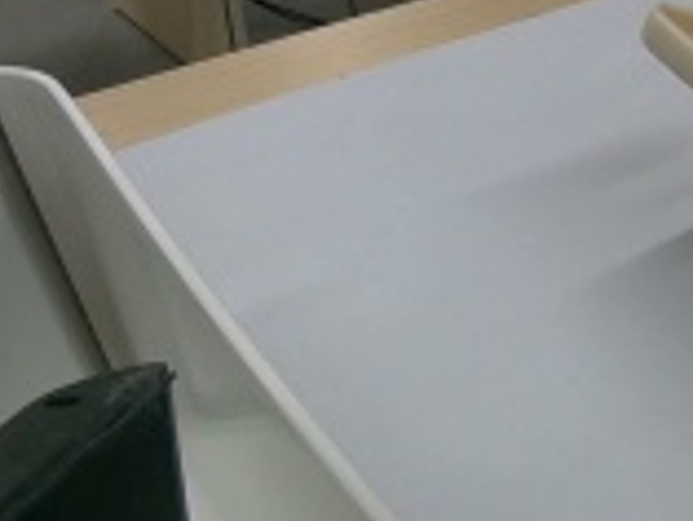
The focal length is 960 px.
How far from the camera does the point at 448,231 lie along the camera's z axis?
0.355 metres

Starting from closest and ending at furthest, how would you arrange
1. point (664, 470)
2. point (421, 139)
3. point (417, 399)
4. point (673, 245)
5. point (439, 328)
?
point (664, 470) → point (417, 399) → point (439, 328) → point (673, 245) → point (421, 139)

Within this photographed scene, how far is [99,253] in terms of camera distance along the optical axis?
258mm

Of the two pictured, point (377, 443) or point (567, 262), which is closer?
point (377, 443)

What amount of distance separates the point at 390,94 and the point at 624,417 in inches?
8.43

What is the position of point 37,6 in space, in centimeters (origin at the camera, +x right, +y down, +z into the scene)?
(-63.6, -53.4, 223.2)

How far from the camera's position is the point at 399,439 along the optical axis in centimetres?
27.3

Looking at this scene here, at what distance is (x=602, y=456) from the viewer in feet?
0.852

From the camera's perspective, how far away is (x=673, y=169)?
37.8 centimetres

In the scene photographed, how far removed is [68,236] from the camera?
0.263m

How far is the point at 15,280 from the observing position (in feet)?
0.842

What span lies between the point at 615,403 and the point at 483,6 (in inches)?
13.55

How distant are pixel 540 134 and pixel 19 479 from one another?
13.95 inches

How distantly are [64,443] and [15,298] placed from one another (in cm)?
18.4

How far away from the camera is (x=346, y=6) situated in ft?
6.773

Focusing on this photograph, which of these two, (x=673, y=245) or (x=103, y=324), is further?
(x=673, y=245)

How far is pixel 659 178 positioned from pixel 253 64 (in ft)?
0.769

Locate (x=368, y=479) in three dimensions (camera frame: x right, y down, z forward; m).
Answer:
(0.007, 0.060, 0.263)

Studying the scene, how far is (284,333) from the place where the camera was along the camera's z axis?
0.317 metres

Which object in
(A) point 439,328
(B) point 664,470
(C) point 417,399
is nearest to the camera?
(B) point 664,470

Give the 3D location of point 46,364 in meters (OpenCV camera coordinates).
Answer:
(-0.075, 0.027, 0.262)

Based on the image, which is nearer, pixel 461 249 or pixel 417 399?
pixel 417 399

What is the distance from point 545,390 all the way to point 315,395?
69 millimetres
